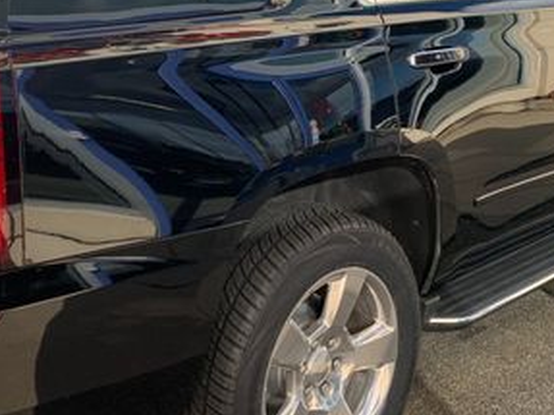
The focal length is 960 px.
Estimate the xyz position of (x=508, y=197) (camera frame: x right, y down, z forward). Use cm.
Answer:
(77, -4, 327)

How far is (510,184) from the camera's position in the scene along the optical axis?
3250mm

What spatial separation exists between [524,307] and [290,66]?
2.08 metres

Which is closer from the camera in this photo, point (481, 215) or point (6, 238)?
point (6, 238)

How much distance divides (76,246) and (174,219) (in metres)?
0.24

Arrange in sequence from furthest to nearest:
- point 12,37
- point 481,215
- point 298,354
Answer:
point 481,215 > point 298,354 > point 12,37

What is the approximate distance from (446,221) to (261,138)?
92 centimetres

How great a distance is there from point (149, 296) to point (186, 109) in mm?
419

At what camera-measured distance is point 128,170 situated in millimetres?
2013

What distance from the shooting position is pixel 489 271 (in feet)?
10.7

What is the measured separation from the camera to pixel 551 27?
3.25 meters

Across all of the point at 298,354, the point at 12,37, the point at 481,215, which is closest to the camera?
the point at 12,37

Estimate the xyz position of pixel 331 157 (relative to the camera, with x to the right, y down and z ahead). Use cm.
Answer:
(13, -13, 242)

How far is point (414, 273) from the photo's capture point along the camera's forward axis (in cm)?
293

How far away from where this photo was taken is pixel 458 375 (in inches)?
135

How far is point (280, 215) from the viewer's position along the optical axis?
240 cm

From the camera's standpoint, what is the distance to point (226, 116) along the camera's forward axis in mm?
2173

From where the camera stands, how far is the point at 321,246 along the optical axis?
2.43 meters

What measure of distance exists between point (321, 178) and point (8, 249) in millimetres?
877

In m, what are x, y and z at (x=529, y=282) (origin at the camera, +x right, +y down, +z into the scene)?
(0.82, 0.24, 3.22)

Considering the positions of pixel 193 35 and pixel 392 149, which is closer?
pixel 193 35

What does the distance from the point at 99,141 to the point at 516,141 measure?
65.7 inches
